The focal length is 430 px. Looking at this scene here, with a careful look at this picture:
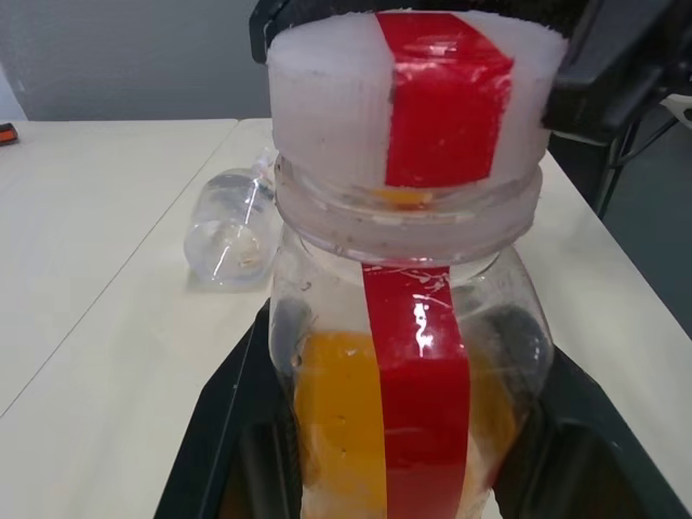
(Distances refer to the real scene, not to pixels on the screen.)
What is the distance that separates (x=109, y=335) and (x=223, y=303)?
0.072m

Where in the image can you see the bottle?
(406, 389)

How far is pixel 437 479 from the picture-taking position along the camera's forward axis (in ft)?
0.201

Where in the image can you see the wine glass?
[228, 224]

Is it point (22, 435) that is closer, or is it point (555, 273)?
point (22, 435)

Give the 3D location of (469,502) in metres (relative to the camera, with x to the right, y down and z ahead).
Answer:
(0.019, 0.037, 0.065)

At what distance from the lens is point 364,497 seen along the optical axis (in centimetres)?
6.4

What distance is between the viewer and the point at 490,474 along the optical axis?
66mm

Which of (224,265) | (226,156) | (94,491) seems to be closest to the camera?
(94,491)

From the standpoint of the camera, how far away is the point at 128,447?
0.678ft

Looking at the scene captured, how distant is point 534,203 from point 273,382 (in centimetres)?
4.6

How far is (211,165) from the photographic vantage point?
487 millimetres

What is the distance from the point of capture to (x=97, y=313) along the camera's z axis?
0.287 m

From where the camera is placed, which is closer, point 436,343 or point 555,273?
point 436,343

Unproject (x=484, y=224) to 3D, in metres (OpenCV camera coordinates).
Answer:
(0.019, -0.005, 0.059)

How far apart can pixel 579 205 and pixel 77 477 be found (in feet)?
1.361

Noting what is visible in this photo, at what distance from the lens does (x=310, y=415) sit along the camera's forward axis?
0.202 feet

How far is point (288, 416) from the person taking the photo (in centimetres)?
6.2

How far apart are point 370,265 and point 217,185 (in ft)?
0.812
